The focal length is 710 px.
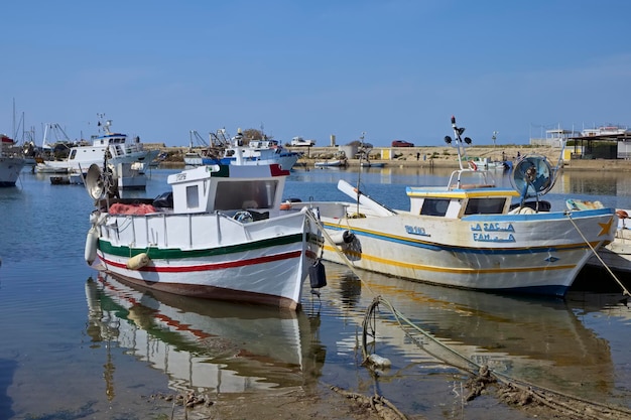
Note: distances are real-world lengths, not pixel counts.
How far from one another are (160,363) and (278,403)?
286 cm

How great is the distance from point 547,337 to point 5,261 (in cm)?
1523

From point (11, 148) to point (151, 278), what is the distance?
186 ft

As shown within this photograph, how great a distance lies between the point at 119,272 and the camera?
17922 mm

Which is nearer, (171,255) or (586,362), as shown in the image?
(586,362)

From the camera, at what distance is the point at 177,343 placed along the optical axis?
40.3 ft

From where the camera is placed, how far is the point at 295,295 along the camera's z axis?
45.7 feet

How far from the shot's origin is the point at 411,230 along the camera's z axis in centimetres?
1681

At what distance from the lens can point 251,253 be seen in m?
14.0

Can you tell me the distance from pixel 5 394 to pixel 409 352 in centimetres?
595

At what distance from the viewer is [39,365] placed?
1095 cm

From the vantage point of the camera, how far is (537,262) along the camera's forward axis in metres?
15.4

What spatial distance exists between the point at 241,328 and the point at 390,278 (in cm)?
576

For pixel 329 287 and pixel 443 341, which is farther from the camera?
pixel 329 287

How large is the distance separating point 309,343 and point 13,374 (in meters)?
4.64

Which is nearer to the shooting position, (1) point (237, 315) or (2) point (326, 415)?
(2) point (326, 415)

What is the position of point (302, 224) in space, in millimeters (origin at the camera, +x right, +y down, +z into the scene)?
(-237, 266, 13430)

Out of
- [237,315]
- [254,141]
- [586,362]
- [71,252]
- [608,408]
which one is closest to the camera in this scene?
[608,408]

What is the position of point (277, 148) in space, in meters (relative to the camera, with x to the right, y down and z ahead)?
(-3.88, -6.31, 73.19)

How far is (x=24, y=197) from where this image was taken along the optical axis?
154 ft

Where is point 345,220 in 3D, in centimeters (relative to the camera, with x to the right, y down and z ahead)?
(80, 27, 1922)

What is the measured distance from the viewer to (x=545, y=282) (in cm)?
1552

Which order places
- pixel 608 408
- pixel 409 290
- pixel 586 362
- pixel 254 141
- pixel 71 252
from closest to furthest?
1. pixel 608 408
2. pixel 586 362
3. pixel 409 290
4. pixel 71 252
5. pixel 254 141
